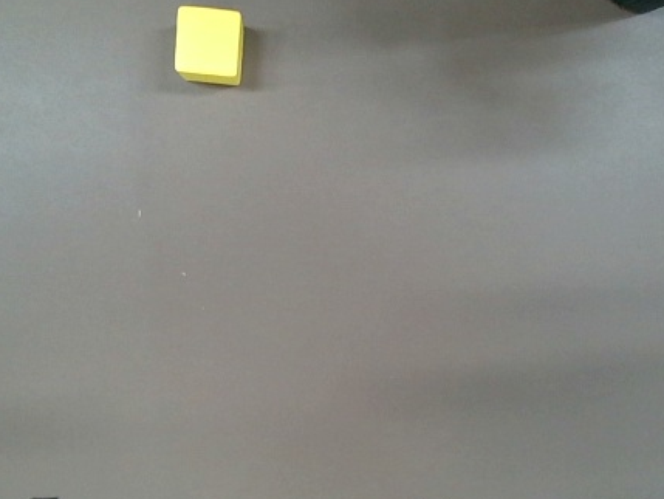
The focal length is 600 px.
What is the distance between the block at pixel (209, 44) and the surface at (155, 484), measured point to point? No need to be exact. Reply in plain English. Approximately 16 inches.
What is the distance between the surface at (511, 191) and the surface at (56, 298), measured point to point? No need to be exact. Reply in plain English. Approximately 17 inches.
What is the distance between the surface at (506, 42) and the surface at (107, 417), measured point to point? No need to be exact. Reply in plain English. Approximately 20 inches.
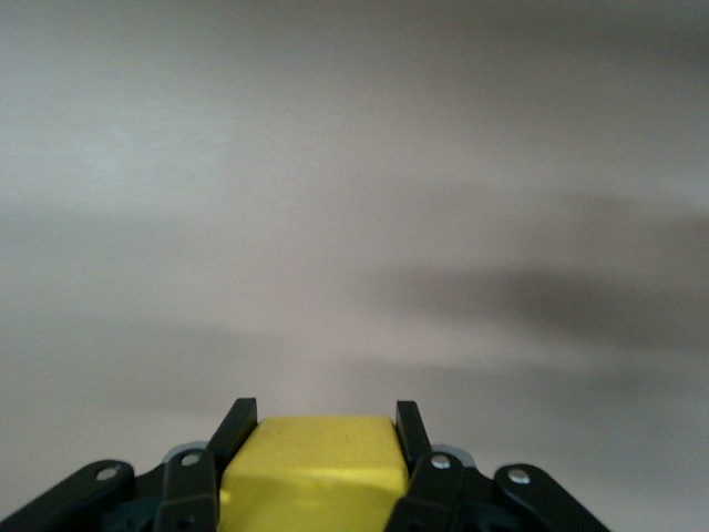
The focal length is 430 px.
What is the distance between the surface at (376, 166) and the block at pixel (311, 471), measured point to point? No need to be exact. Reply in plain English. Approximately 8 inches.
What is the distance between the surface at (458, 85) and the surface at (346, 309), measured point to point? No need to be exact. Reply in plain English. Approximately 6 inches.
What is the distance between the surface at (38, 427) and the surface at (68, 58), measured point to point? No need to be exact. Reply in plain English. Approximately 10 inches.
